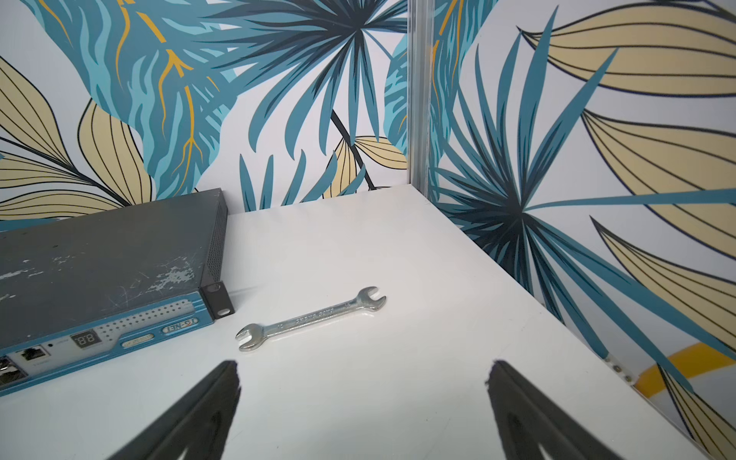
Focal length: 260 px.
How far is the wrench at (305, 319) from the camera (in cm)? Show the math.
Actual size ≈ 12.6 cm
Opposite edges: (249, 337), (372, 298)
Size in pixels = √((372 - 249)² + (337 - 298)²) = 129 px
Distance from the camera = focal length · actual size / size in pixels = 260 · 12.6 / 129 = 25.4 cm
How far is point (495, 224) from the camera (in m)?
0.38
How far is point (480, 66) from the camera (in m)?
0.35
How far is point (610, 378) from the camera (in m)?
0.20
